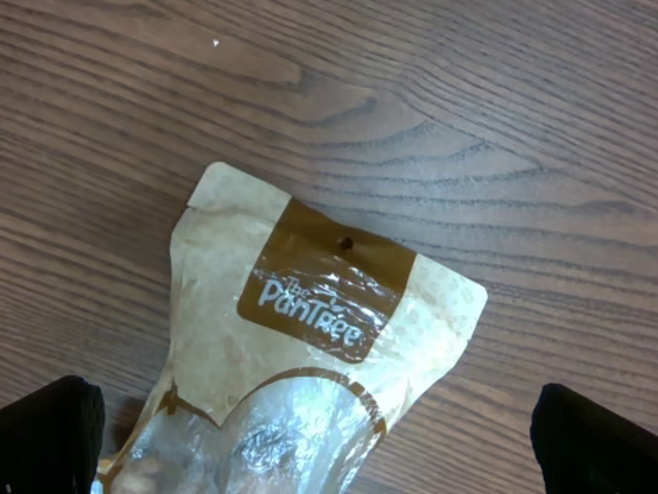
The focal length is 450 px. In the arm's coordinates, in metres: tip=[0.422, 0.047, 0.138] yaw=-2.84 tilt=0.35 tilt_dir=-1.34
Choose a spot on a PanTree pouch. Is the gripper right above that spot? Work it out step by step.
PanTree pouch: at (322, 320)
Going straight down, the gripper lands at: (305, 290)
Offset right in the image ~ 0.009 m
Offset up in the image ~ -0.015 m
Image right, in the arm's axes = (cos(yaw), sin(yaw)) = (cos(-2.84), sin(-2.84)) = (-0.955, -0.297)
Image up, in the arm's axes = (-sin(yaw), cos(yaw)) = (0.297, -0.955)
Move = offset right * image right + offset up * image up = 0.009 * (-0.955, -0.297) + (-0.015) * (0.297, -0.955) = (-0.013, 0.012) m
Goal = tip + move = (0.422, 0.047) + (-0.013, 0.012) = (0.409, 0.059) m
Distance to move = sqrt((-0.013)**2 + 0.012**2) = 0.018 m
Lined up (within 0.02 m)? 0.018 < 0.02, so yes
